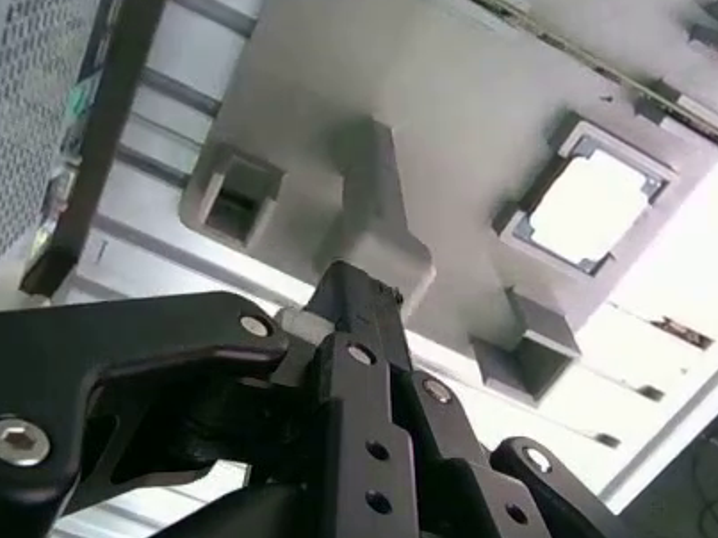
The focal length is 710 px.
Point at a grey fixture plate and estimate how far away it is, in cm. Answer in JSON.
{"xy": [350, 45], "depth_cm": 30.9}
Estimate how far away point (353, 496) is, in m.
0.084
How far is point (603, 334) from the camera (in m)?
0.387
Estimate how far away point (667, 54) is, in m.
0.304
